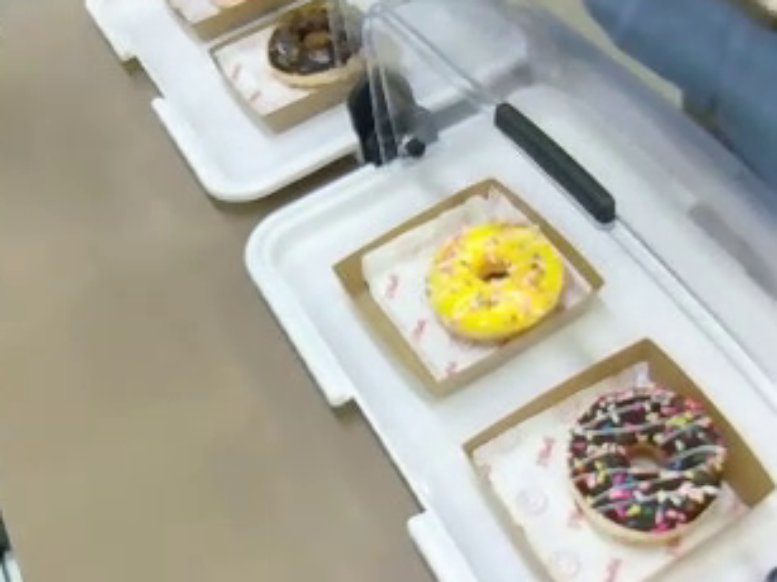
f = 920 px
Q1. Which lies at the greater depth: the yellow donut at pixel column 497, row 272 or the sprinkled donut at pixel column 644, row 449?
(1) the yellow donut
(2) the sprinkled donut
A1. 1

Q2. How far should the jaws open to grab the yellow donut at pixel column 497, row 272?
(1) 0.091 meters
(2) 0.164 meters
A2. 1

